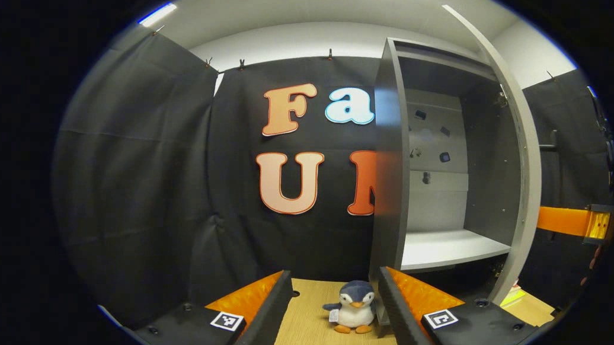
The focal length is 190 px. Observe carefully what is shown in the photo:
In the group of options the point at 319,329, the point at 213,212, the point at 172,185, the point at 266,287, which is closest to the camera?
the point at 266,287

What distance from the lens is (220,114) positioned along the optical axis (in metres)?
0.960

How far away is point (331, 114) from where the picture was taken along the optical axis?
880 mm

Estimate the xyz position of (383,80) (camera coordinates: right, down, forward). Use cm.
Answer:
(21.9, -32.1, 47.8)

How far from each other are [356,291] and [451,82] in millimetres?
807

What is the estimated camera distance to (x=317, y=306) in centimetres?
54.5

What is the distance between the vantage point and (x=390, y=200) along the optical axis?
0.411m

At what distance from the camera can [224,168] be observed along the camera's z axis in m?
0.917

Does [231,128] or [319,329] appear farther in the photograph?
[231,128]

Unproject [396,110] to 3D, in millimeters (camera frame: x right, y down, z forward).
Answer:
(190, -160, 365)

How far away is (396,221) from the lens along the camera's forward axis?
1.111 feet

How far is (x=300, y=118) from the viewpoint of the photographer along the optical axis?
0.902 m

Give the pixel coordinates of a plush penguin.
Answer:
(354,313)

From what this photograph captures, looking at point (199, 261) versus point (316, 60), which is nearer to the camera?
point (199, 261)

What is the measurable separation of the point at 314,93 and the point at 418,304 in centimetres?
101.7

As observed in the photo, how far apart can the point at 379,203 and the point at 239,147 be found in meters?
0.746

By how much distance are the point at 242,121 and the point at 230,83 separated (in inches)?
13.99

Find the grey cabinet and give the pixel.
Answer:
(390,172)

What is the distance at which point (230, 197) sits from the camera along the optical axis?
2.986 ft
